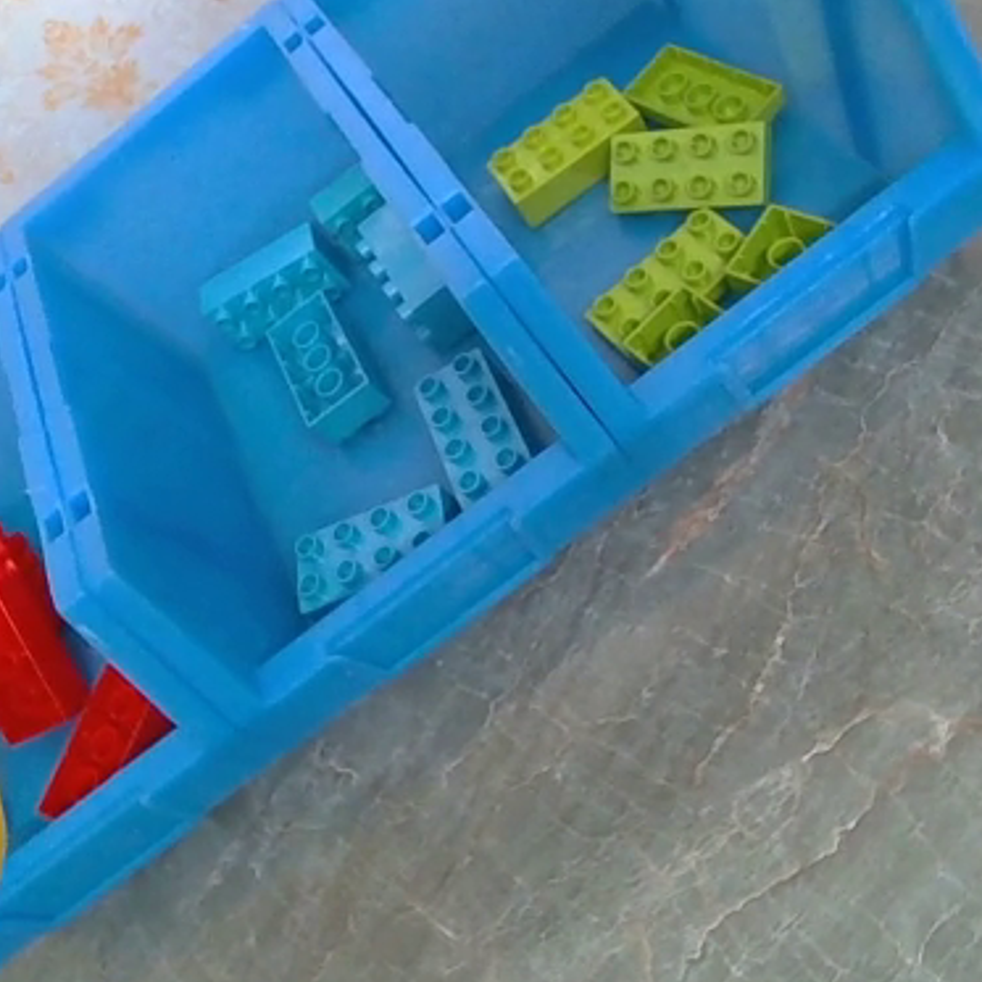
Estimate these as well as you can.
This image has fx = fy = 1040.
Assess: is the yellow-green lego at x=688, y=172 narrow enough for a finger spread of 2 cm? (Y/N) N.
Which side of the image would the red legos at x=3, y=630 move toward on its way to the light blue legos at x=309, y=343, the left or the right? Right.
In image coordinates, must the red legos at x=3, y=630 move up or down to reach the yellow-green lego at x=688, y=172? Up.
